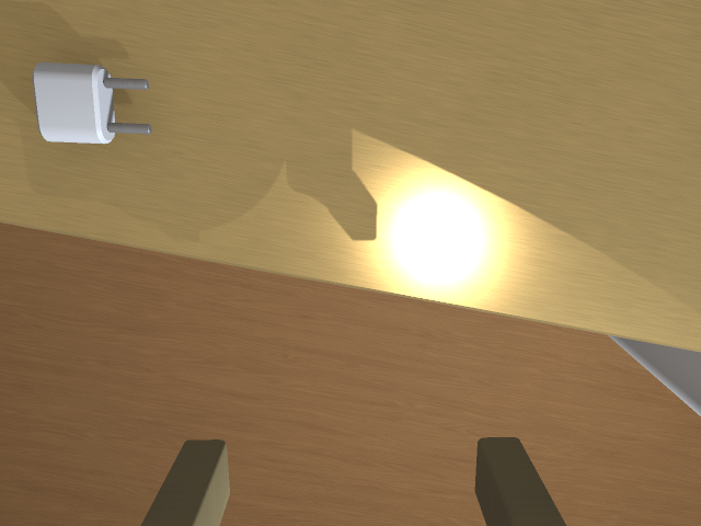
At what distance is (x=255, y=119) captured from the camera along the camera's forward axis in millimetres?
248

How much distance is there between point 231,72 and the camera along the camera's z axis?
24.2 centimetres

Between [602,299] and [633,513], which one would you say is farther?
[633,513]

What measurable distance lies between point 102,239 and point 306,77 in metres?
0.13

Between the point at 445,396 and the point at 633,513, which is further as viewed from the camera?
the point at 633,513

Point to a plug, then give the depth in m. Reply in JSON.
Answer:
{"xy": [80, 103], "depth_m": 0.228}

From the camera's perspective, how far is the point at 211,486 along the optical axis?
122mm

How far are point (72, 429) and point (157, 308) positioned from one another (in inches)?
13.68

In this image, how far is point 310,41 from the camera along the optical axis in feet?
0.78

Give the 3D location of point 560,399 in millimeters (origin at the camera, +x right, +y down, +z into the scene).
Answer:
(449, 292, 1148)

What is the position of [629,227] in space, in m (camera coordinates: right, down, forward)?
(0.138, -0.018, 0.264)

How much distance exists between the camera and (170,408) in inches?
45.07

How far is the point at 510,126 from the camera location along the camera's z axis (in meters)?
0.25

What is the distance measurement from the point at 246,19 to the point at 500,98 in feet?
0.39

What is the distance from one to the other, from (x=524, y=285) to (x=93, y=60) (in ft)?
0.75

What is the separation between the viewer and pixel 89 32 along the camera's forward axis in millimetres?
237

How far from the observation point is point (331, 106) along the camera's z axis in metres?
0.25

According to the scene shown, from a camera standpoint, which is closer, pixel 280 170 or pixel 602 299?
pixel 280 170
